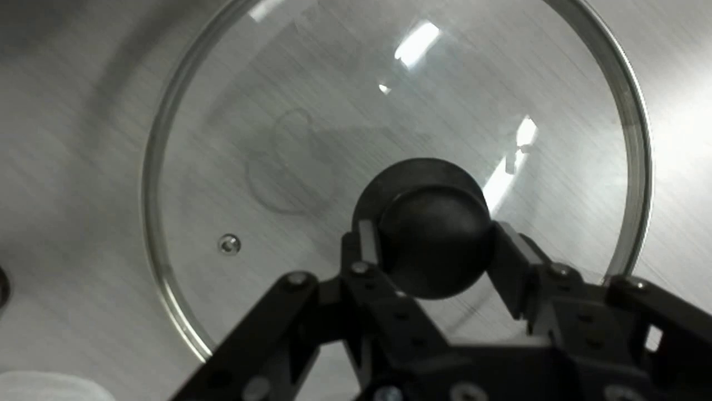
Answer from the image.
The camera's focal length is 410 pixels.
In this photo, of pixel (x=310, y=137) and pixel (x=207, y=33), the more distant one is pixel (x=310, y=137).
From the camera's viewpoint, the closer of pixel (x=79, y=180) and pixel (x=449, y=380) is pixel (x=449, y=380).
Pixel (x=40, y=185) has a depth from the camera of 26.1 centimeters.
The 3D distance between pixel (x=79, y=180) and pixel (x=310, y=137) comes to 15.0 centimeters.
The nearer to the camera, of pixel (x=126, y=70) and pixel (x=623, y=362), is pixel (x=623, y=362).
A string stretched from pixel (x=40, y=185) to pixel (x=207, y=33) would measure 16.4 centimeters.
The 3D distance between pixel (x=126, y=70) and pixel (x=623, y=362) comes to 27.8 centimeters.
